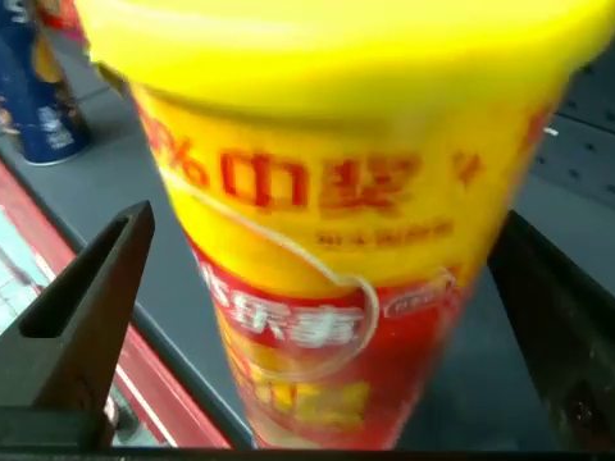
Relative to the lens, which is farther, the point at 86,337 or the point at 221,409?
the point at 221,409

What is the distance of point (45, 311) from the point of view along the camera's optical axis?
0.080 meters

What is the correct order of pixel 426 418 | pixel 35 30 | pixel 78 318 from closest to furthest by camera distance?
pixel 78 318, pixel 426 418, pixel 35 30

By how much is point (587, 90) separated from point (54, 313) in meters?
0.337

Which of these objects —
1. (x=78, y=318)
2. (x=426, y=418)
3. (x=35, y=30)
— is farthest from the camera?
(x=35, y=30)

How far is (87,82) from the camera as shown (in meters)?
0.472

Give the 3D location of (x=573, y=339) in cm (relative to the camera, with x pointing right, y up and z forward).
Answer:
(5.1, -2.1, 8.5)

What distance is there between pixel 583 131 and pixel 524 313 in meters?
0.265

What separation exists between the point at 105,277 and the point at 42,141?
0.319m

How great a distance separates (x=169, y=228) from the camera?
1.003 feet

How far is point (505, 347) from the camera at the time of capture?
243 mm

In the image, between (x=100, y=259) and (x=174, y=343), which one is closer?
(x=100, y=259)

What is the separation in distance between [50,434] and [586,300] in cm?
10.1

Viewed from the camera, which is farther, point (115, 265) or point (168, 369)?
point (168, 369)

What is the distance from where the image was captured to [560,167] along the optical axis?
13.04 inches

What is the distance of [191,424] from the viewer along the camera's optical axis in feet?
0.706

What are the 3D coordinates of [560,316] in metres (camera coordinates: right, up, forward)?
(0.051, -0.018, 0.089)

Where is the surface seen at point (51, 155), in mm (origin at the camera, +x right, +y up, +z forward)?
(-222, 65, 352)

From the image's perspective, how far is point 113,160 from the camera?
36.3 centimetres

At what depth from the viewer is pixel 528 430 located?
211 millimetres

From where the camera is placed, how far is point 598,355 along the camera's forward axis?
0.078 metres

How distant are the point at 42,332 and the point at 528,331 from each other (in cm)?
10.5

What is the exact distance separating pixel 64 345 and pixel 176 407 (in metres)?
0.171
